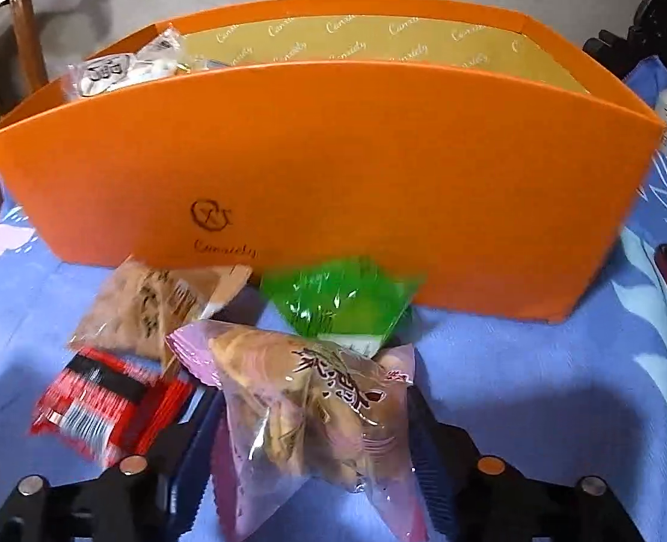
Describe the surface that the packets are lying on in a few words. A blue patterned cloth
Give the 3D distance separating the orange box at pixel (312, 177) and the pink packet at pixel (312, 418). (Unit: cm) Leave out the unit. 8.2
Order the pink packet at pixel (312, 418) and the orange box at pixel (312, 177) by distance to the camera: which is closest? pink packet
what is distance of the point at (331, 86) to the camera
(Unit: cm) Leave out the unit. 10.3
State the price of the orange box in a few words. Can't tell from the photo
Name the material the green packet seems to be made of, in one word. Plastic
